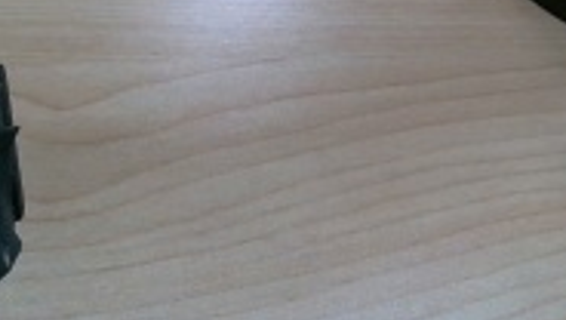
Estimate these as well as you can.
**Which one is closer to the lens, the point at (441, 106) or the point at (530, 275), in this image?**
The point at (530, 275).

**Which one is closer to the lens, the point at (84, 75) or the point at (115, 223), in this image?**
The point at (115, 223).

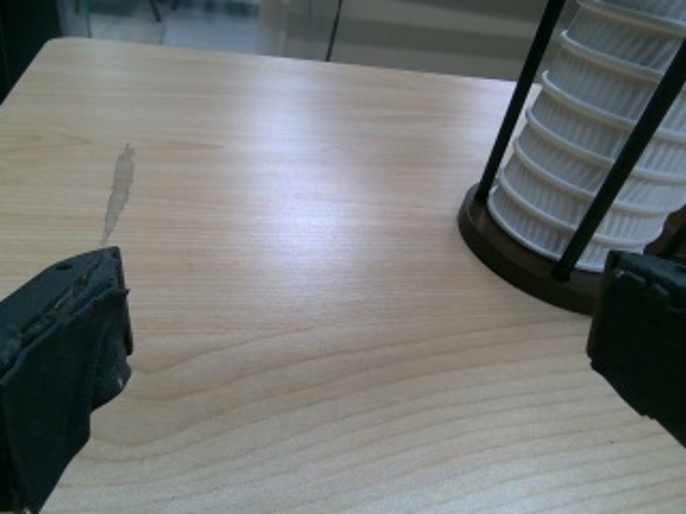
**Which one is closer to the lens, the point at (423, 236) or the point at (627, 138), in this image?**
The point at (627, 138).

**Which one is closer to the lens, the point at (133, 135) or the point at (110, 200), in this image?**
The point at (110, 200).

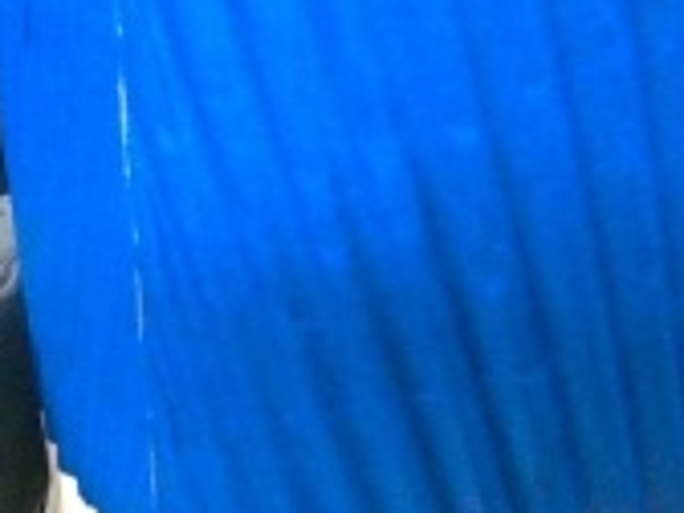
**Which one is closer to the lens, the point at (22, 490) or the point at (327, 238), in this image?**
The point at (327, 238).

